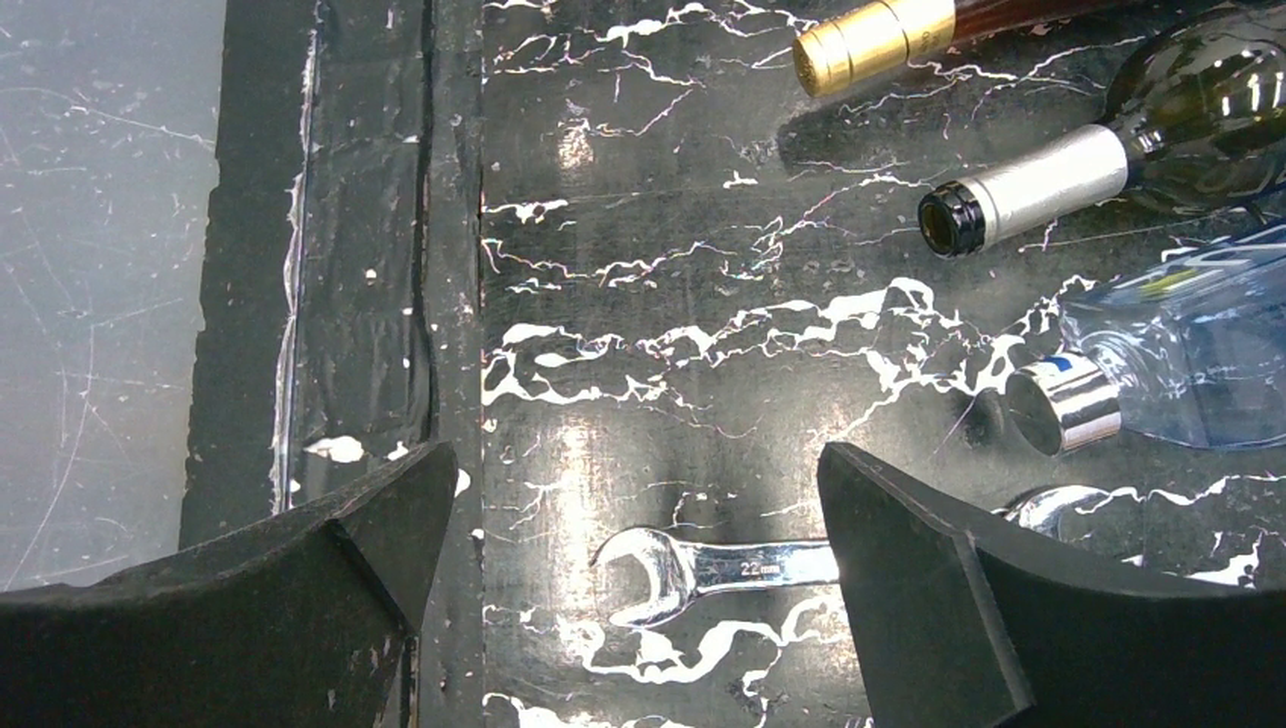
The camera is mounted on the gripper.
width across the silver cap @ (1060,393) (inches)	1.4
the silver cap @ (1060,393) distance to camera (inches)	8.9
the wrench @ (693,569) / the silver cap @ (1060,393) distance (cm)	16.1
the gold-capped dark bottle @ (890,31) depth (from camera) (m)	0.276
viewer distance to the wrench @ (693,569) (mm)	292
